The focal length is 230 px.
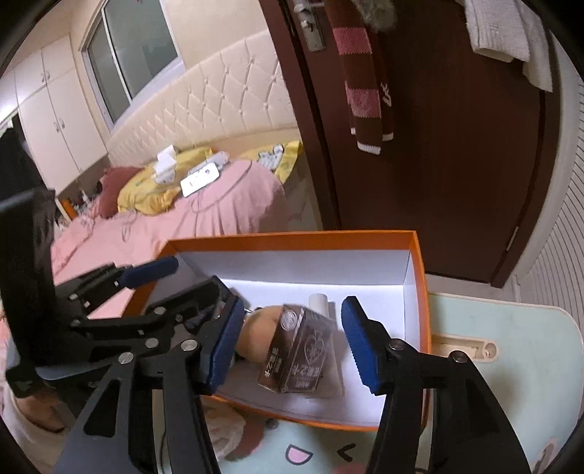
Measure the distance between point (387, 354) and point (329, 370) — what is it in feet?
0.29

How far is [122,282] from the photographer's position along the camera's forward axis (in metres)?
0.14

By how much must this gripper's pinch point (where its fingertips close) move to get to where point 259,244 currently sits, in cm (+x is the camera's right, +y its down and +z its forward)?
(-2.7, -3.7, 5.7)

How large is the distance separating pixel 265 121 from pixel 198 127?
34.1 cm

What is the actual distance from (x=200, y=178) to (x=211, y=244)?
2.053 feet

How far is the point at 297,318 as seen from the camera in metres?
0.14

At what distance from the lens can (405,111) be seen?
1.423 feet

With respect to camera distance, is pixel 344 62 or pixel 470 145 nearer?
pixel 344 62

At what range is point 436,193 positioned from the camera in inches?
21.55

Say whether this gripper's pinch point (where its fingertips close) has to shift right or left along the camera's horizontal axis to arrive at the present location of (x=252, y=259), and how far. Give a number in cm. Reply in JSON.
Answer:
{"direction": "left", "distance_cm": 3.6}

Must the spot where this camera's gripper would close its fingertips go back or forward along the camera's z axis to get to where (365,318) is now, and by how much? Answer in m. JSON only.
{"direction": "back", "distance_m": 0.035}

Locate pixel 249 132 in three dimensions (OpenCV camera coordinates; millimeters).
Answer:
(-145, -392, 708)

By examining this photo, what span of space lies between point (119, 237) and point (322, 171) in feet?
2.70

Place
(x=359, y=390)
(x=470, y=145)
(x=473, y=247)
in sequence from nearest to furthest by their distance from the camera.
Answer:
(x=359, y=390) → (x=470, y=145) → (x=473, y=247)

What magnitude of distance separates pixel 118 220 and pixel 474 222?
1495 mm

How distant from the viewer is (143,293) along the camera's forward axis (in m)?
0.18

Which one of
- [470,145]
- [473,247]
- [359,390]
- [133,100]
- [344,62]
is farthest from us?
[133,100]

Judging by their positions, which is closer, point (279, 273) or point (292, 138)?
point (279, 273)

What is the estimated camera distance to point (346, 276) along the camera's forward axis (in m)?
0.19

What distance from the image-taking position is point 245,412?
0.14 m

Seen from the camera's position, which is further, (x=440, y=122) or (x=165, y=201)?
(x=165, y=201)

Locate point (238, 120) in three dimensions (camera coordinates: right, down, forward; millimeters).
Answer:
(-185, -437, 689)

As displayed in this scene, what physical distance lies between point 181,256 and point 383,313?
212mm

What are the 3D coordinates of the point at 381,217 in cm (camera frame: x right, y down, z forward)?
(31.0, -9.4, 72.2)

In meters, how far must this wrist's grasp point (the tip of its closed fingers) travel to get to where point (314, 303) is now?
0.05

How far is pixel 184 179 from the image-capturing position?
2.432 feet

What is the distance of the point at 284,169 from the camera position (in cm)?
63.6
